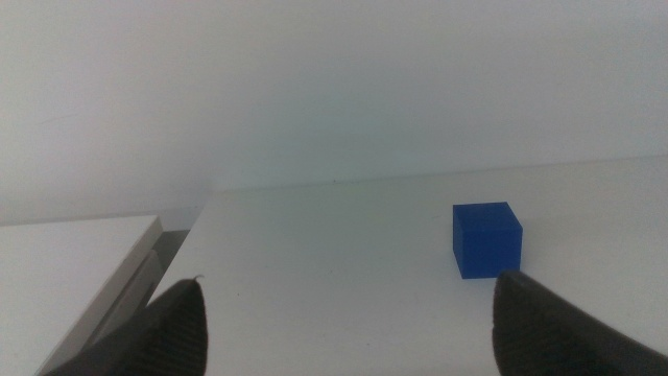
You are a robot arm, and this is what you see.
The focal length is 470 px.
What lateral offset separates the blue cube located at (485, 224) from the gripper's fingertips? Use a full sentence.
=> The TCP must translate sideways to align with the blue cube located at (485, 224), by 12.6cm right.
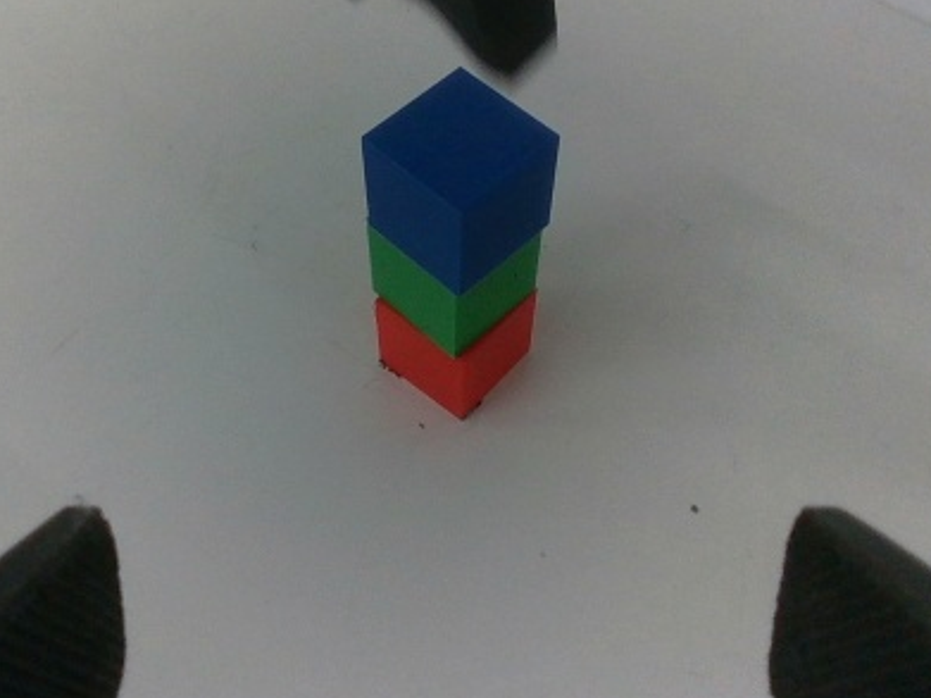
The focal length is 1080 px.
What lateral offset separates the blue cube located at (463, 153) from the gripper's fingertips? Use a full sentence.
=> The TCP must translate sideways to align with the blue cube located at (463, 153), by 1.7cm right.
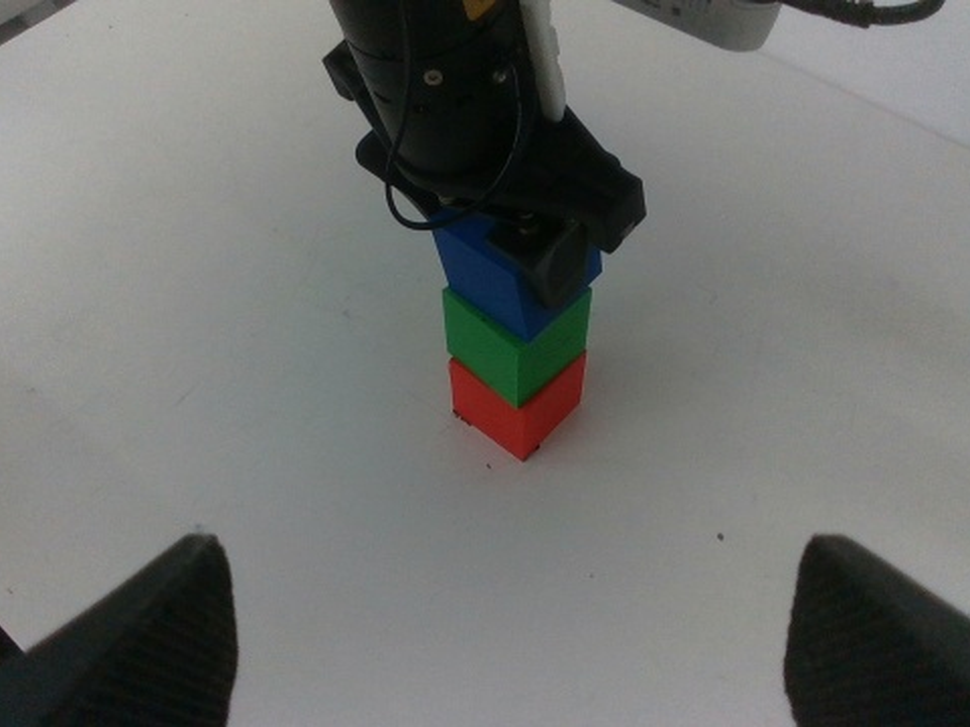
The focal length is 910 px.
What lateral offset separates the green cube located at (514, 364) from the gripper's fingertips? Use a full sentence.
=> The TCP must translate sideways to align with the green cube located at (514, 364), by 1.4cm right.
